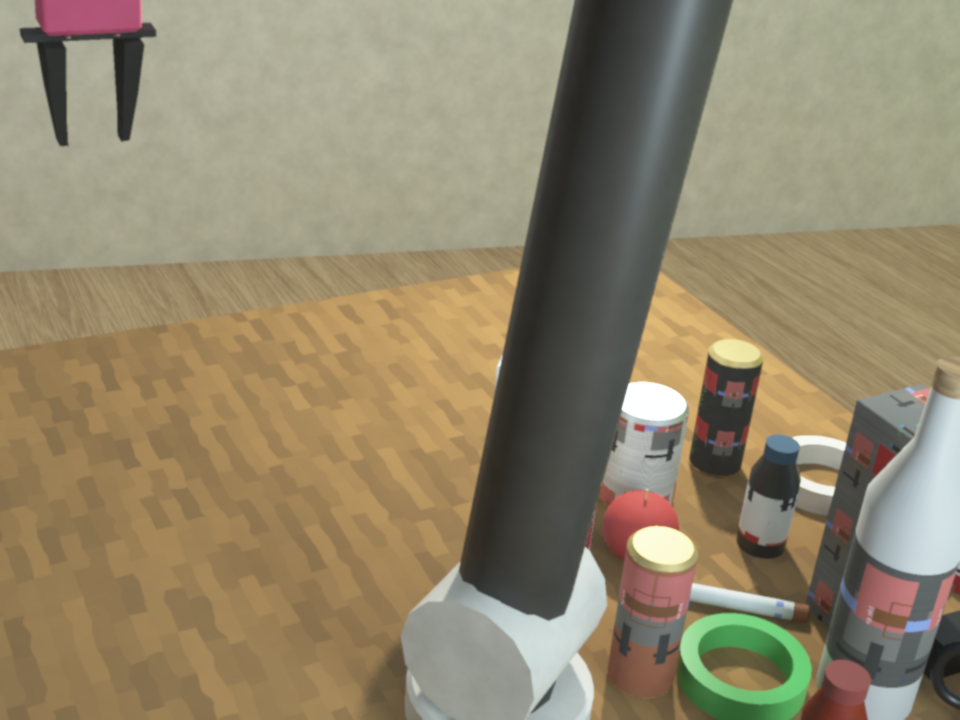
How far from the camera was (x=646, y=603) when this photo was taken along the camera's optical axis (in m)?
0.949

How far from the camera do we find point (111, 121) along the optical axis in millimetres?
3329

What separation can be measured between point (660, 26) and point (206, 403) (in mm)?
806

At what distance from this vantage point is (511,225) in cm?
379.6

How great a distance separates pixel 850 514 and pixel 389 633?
0.389 metres

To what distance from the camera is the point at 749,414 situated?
48.95 inches

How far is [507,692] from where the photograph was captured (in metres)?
0.875

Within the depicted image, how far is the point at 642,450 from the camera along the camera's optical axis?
1165 mm

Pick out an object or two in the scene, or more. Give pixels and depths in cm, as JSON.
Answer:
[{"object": "marker", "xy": [749, 603], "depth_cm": 108.9}, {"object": "bottle", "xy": [903, 558], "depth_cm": 91.4}]

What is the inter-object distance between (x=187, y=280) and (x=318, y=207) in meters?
0.422

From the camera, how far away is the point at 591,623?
93.3cm

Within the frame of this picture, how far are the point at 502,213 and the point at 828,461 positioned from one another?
8.325 feet

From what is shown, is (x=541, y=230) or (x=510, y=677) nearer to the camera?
(x=541, y=230)

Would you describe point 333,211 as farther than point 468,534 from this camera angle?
Yes

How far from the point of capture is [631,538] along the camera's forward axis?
3.148 feet

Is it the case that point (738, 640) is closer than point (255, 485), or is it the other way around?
point (738, 640)

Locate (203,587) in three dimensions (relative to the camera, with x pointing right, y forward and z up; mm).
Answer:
(-234, 1076, -193)

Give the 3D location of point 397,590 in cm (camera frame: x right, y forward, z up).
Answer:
(-7.1, 109.1, -19.8)
